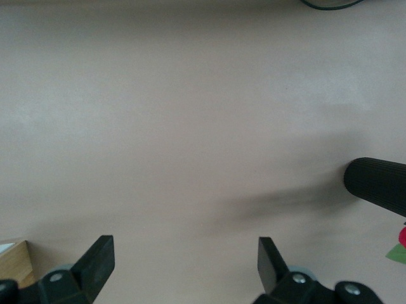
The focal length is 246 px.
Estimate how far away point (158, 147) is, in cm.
55.3
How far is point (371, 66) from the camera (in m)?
0.559
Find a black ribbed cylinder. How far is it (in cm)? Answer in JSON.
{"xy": [377, 186], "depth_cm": 47.0}
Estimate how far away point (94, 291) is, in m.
0.126
